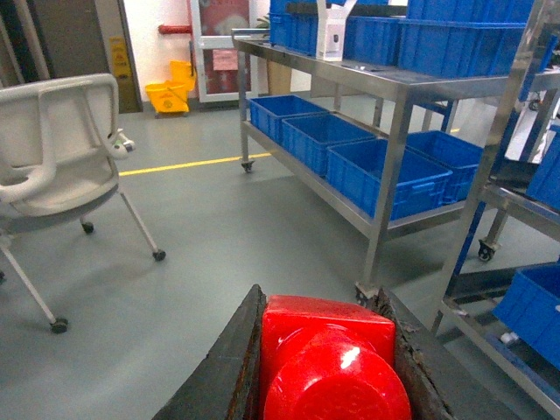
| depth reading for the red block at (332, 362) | 6.6 cm |
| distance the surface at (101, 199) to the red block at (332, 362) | 150.6 cm |
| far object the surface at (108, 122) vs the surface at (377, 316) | the surface at (108, 122) |
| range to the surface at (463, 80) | 107.4 cm |
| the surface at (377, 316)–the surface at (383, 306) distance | 0.6 cm |
